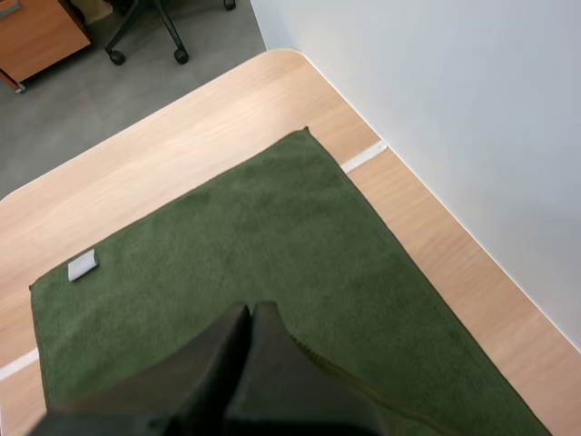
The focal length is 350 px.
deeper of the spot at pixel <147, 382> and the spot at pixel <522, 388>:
the spot at pixel <522, 388>
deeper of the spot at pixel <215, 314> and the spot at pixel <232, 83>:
the spot at pixel <232, 83>
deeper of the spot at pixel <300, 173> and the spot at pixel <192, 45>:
the spot at pixel <192, 45>
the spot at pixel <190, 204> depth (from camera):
0.379 meters
